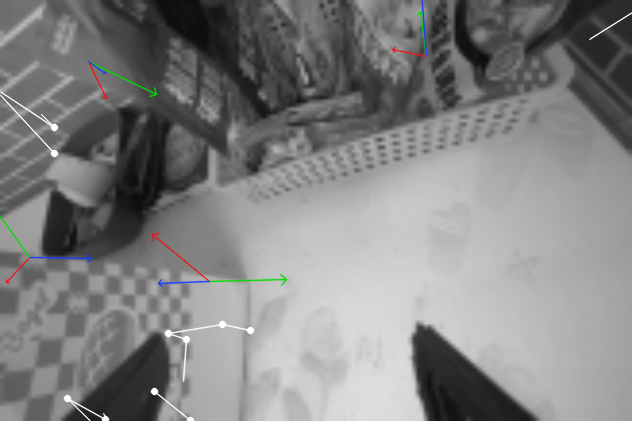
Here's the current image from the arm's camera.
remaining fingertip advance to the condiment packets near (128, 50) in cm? Approx. 16.2cm.
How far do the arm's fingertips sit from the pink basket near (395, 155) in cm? Around 24.8cm, I'd say.
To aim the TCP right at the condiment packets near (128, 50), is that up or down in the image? Nudge it up.
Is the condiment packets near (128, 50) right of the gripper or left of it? Easy: left.
